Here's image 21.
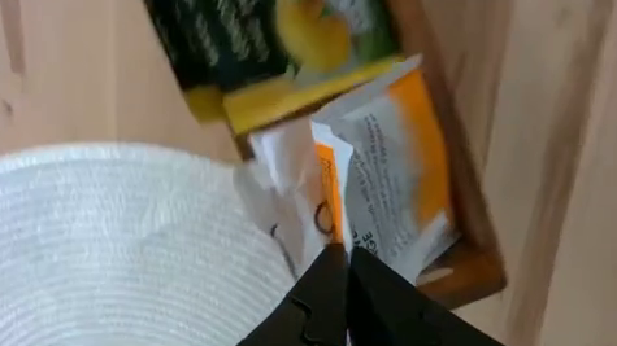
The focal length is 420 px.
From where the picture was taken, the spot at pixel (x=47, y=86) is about 0.20 meters away.
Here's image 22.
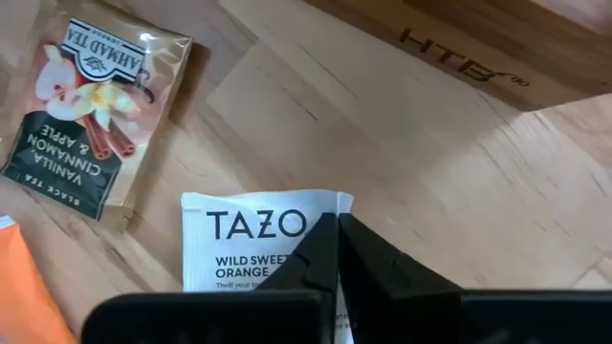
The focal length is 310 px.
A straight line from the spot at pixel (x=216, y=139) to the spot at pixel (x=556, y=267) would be 0.10 meters long.
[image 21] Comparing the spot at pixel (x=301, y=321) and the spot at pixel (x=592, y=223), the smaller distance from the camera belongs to the spot at pixel (x=301, y=321).
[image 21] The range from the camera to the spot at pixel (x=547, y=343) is 0.22 meters.
